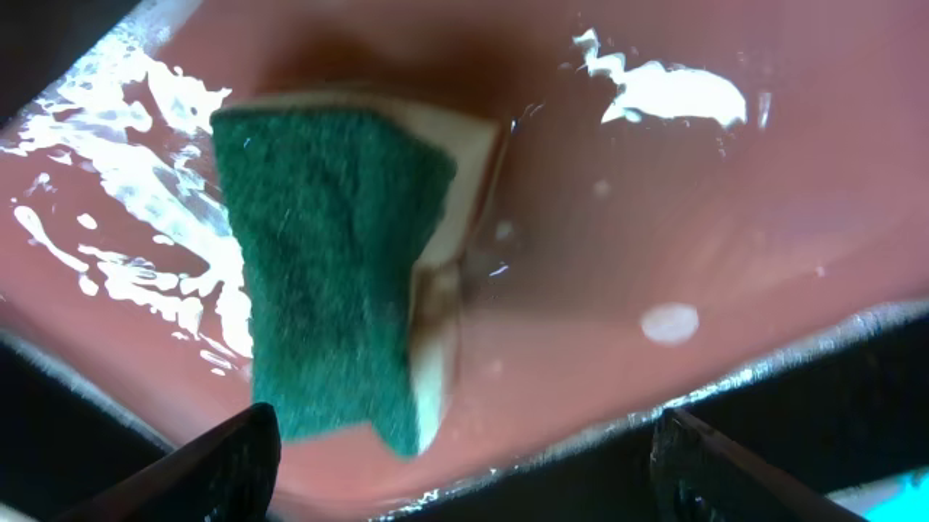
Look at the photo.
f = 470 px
gripper-frame vertical shift to the sponge at x=353, y=205 - Up: 4.2 cm
TCP to the sponge at x=353, y=205 along tool axis - 1.6 cm
L/R of the sponge at x=353, y=205 w.r.t. gripper - Left
